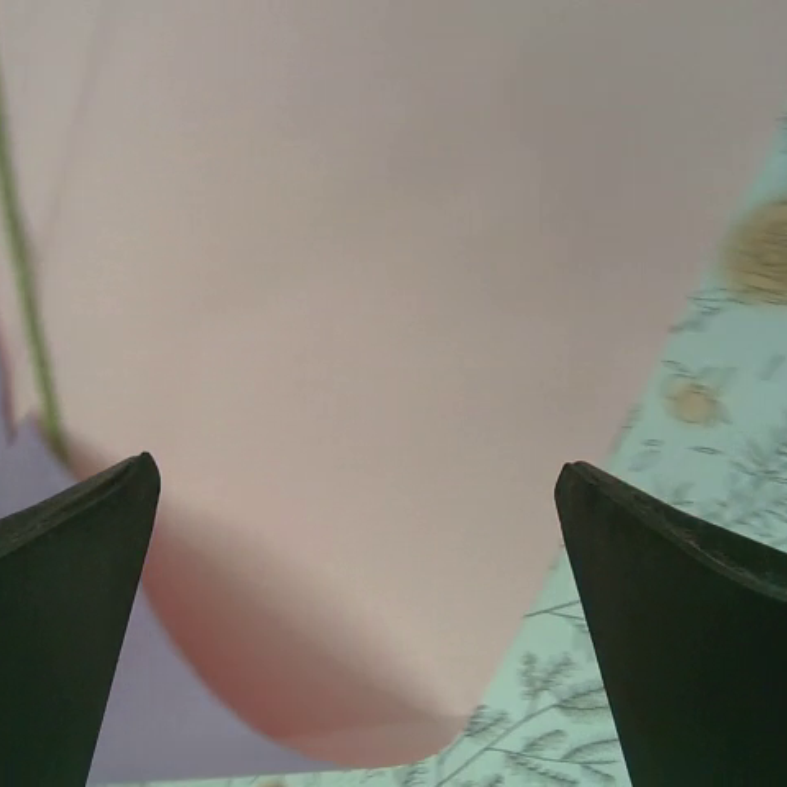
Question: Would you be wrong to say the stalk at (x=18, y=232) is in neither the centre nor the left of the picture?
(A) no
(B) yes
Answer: B

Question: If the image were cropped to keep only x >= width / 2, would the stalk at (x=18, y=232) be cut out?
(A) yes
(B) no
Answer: A

